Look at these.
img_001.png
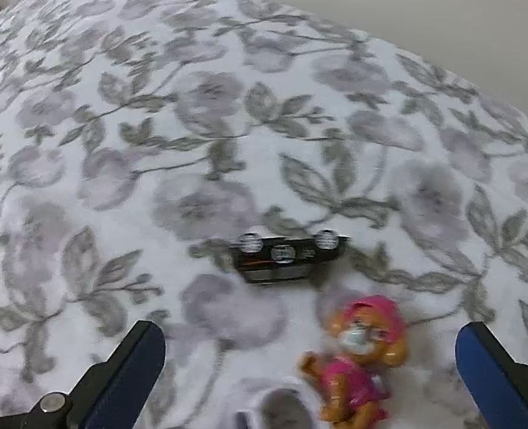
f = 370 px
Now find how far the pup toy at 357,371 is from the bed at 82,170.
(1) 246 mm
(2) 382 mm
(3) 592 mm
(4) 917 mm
(1) 246 mm
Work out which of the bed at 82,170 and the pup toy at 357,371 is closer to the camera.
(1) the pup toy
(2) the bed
(1) the pup toy
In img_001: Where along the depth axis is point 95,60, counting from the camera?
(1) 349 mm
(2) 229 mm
(1) 349 mm
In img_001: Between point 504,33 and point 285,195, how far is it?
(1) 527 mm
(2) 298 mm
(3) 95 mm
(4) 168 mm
(2) 298 mm
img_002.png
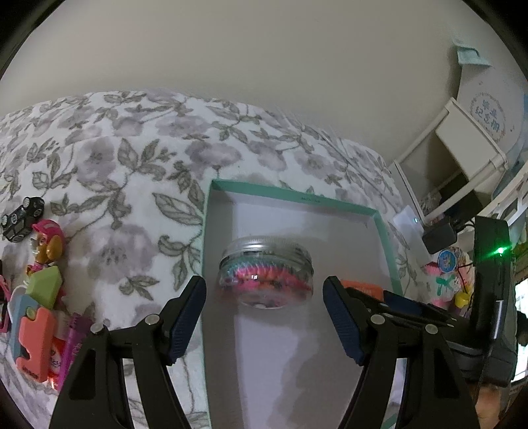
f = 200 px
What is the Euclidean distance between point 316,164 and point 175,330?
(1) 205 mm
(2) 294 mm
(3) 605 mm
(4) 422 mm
(2) 294 mm
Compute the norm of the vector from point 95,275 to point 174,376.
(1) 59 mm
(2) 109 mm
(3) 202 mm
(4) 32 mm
(2) 109 mm
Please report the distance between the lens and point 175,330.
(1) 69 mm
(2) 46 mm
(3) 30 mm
(1) 69 mm
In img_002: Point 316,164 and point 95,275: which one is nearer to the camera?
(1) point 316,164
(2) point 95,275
(2) point 95,275
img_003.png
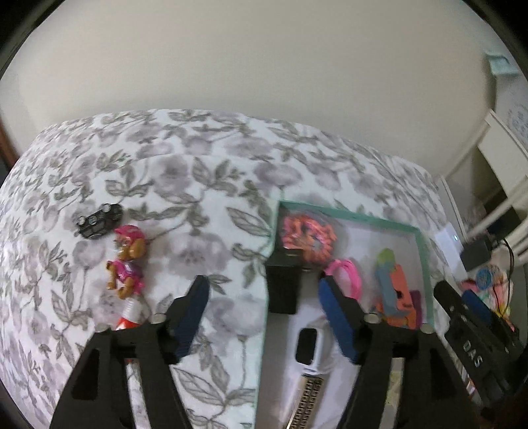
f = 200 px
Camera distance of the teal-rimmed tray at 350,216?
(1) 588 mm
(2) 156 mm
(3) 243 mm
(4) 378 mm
(3) 243 mm
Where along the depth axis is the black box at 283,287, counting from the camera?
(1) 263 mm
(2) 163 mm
(2) 163 mm
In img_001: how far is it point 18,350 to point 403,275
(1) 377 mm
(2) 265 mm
(2) 265 mm
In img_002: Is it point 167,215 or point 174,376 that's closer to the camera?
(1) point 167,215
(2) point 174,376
(2) point 174,376
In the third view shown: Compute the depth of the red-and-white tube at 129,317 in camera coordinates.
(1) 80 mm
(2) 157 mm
(2) 157 mm
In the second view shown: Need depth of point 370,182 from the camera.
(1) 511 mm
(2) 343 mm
(2) 343 mm
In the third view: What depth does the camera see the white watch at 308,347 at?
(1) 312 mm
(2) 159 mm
(2) 159 mm
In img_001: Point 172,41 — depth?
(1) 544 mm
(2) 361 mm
(2) 361 mm
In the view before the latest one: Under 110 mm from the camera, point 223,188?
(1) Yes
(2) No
(2) No
